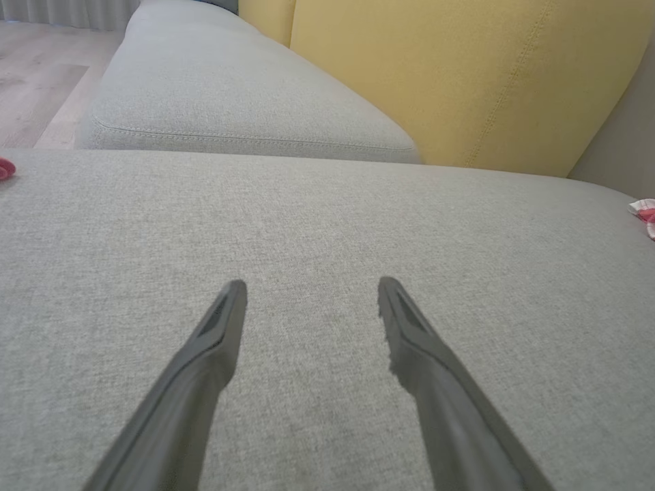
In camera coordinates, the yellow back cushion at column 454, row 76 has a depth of 60.3 centimeters.
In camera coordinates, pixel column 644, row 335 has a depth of 20.7 centimeters.
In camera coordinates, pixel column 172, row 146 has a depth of 43.2 centimeters.
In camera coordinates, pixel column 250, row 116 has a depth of 49.2 centimeters.
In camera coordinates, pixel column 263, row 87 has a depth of 56.9 centimeters.
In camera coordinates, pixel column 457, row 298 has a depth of 19.3 centimeters.
